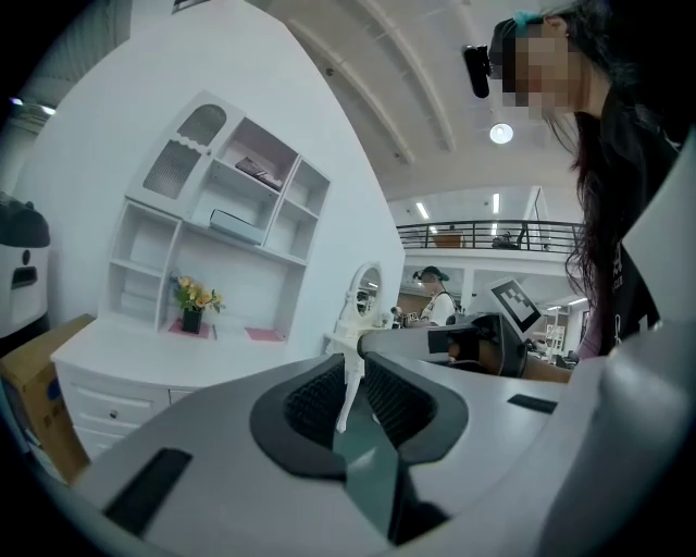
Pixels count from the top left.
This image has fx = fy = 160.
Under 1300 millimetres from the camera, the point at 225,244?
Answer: yes
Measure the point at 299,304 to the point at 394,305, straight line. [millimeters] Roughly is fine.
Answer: 1897 millimetres
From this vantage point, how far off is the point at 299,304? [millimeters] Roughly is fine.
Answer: 1016 millimetres
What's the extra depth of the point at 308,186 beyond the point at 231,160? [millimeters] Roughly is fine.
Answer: 406 millimetres
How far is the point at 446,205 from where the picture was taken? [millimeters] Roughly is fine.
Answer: 5336 millimetres
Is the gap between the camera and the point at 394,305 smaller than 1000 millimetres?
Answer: no
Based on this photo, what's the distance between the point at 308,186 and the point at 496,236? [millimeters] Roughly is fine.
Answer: 5307 millimetres
